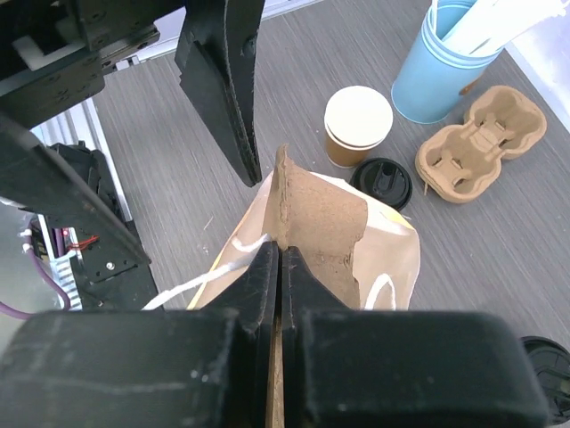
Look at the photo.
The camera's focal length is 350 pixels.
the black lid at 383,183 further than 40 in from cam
no

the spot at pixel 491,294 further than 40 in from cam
no

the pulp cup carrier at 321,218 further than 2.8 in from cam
yes

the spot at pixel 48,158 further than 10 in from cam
no

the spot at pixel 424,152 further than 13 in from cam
yes

